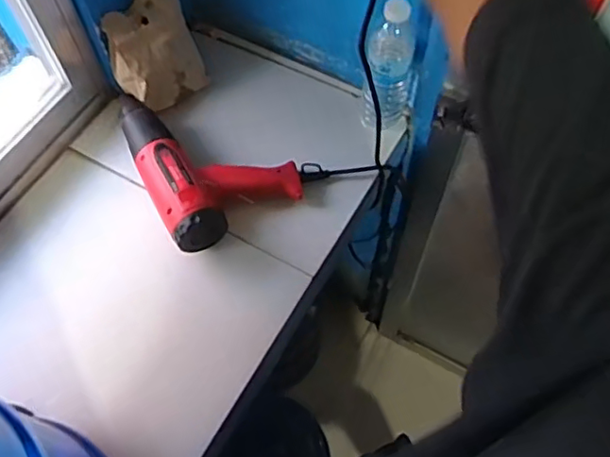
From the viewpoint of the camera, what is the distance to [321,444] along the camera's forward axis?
3.549ft

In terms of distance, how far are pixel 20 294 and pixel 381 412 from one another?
936 mm

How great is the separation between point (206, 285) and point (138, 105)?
281 millimetres

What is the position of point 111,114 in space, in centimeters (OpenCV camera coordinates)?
(-28.2, -16.6, 86.0)

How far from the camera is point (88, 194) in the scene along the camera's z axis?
79.4 centimetres

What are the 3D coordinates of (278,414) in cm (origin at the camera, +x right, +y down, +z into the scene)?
(-5.0, 34.2, 108.6)

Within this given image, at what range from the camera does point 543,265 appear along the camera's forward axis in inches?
10.30

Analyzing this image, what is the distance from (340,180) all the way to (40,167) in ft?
1.353

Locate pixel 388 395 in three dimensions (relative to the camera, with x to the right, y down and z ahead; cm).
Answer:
(20.1, 40.2, 141.9)

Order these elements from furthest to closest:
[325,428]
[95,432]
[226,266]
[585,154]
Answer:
1. [325,428]
2. [226,266]
3. [95,432]
4. [585,154]

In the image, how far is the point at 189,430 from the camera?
690mm

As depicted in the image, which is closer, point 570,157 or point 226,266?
point 570,157

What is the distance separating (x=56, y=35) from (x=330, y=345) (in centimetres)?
97.1

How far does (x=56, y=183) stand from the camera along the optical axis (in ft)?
2.661

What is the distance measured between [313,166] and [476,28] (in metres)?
0.522

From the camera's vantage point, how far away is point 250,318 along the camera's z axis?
73.3 cm

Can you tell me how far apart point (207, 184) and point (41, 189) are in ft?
0.834

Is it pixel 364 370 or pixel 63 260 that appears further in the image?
pixel 364 370

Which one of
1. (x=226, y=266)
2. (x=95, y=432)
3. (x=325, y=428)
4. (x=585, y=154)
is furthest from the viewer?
(x=325, y=428)

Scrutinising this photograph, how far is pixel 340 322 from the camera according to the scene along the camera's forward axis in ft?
4.845

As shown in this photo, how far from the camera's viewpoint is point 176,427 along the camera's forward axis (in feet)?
2.256

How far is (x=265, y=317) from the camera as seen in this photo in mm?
734

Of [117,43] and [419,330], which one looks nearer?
[117,43]
